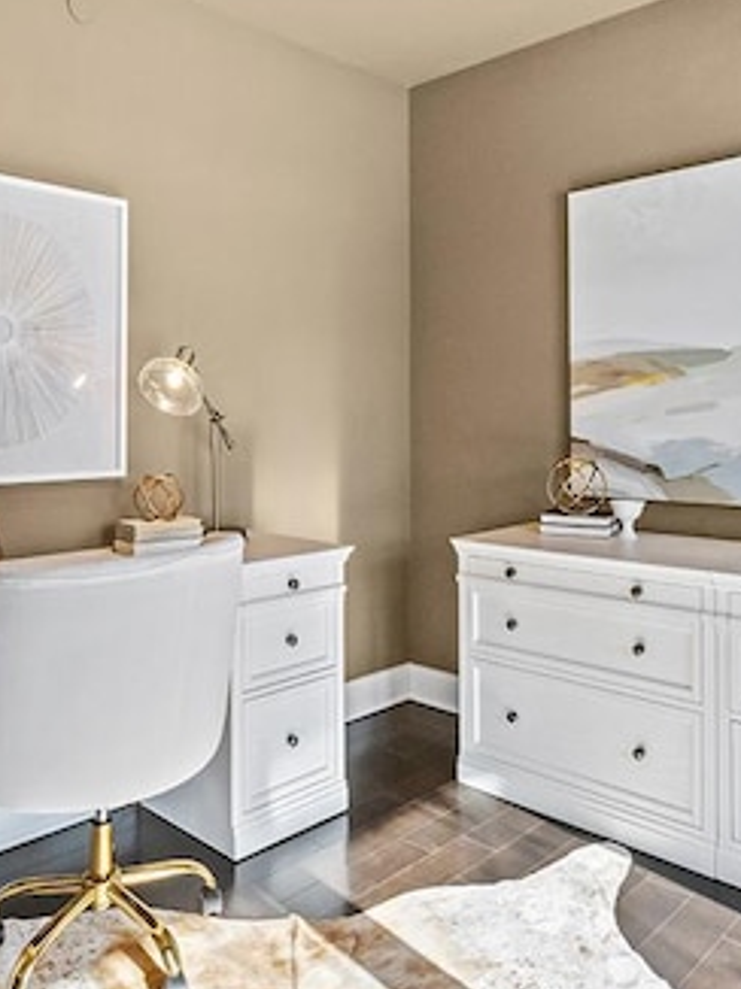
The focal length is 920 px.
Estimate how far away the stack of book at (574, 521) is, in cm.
321.5
